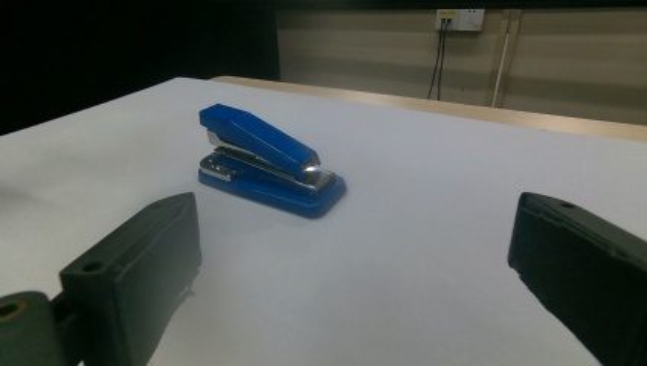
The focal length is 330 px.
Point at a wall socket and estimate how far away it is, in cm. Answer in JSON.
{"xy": [466, 19], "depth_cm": 126.1}
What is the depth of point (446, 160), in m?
0.299
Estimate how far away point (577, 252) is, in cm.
7.0
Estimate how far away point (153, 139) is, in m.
0.387
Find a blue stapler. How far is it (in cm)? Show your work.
Pixel: (261, 166)
Edges: (256, 200), (280, 131)
Span in the image = sqrt((280 - 256)**2 + (200 - 131)**2) = 73 px
Physical span ~ 5.8 cm
Distance = focal length * physical span / span in the image = 330 * 5.8 / 73 = 26.2 cm
